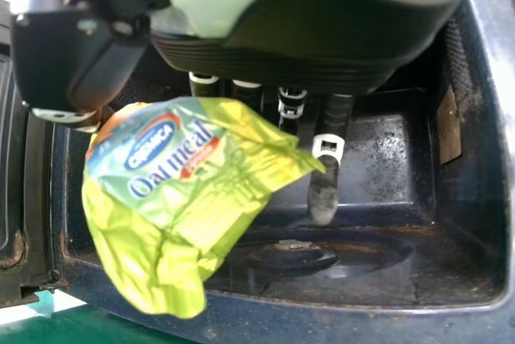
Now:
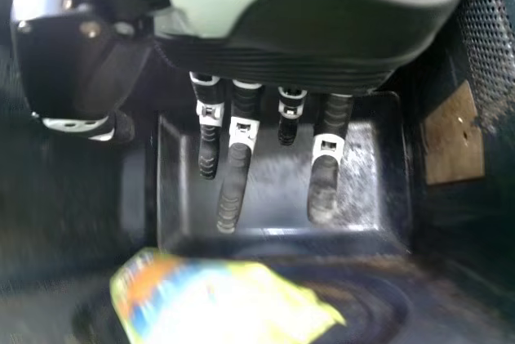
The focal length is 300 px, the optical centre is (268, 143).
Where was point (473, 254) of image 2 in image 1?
[461, 215]
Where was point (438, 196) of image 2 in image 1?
[446, 173]
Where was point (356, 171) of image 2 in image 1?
[390, 155]
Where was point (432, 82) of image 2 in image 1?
[438, 82]
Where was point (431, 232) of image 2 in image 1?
[444, 204]
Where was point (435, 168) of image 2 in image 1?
[443, 151]
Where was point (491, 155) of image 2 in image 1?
[464, 139]
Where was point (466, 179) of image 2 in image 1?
[456, 158]
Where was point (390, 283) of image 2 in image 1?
[406, 242]
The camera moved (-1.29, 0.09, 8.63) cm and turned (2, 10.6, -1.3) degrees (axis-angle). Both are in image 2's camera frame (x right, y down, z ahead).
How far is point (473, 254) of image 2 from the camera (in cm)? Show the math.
Match in image 1: (461, 215)
Lens distortion: too large to triangulate
Estimated depth ≈ 15.8 cm
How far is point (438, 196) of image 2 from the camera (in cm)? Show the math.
Match in image 1: (446, 173)
Lens distortion: too large to triangulate
Estimated depth ≈ 23.7 cm
